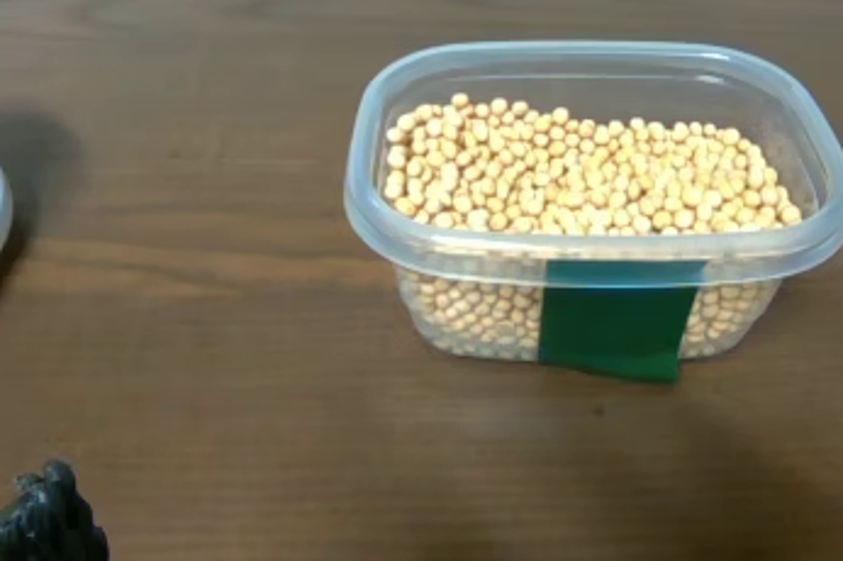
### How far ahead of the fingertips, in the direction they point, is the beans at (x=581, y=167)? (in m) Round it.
0.20 m

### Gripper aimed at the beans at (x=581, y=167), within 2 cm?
No

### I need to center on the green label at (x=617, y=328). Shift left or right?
Right

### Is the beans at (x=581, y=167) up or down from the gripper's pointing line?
Down

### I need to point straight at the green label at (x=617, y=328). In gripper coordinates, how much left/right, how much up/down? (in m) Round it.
0.05 m right, 0.06 m down

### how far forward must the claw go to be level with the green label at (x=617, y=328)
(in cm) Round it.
15 cm

